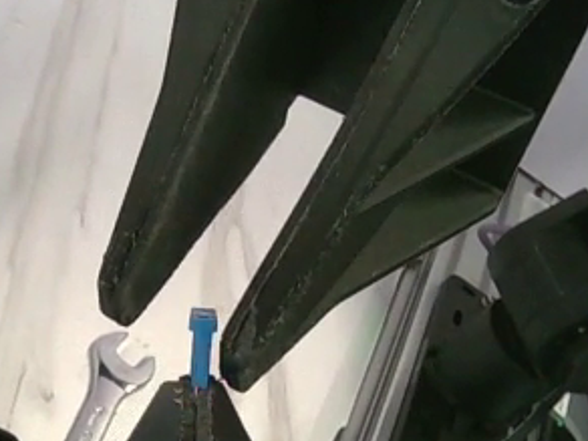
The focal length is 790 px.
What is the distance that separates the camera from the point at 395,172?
14.1 cm

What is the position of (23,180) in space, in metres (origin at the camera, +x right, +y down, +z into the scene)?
(-0.157, -0.024, 0.446)

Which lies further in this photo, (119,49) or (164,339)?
(119,49)

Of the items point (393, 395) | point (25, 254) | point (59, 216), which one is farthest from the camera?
point (393, 395)

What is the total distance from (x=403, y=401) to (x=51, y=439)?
8.81 inches

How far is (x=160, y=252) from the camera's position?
14.3 cm

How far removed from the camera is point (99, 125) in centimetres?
51.2

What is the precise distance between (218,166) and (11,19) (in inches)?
17.54

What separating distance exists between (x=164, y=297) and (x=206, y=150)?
311mm

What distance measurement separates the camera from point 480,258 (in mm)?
631

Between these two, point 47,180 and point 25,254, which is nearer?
point 25,254

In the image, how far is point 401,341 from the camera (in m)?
0.52

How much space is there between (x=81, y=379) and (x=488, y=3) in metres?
0.31

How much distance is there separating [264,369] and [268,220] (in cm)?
39.7

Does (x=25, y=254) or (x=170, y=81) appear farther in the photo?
(x=25, y=254)

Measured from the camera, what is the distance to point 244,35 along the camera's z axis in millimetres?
141

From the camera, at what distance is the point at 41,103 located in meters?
0.50

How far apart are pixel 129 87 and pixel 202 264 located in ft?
0.51

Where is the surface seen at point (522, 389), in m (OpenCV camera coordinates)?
(0.131, 0.098, 0.465)

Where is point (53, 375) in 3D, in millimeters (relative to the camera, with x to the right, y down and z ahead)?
(-118, 76, 372)

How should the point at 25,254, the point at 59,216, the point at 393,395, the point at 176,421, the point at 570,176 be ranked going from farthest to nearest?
the point at 570,176
the point at 393,395
the point at 59,216
the point at 25,254
the point at 176,421

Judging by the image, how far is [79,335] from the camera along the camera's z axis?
39.6 cm

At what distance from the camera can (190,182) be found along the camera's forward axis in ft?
0.47
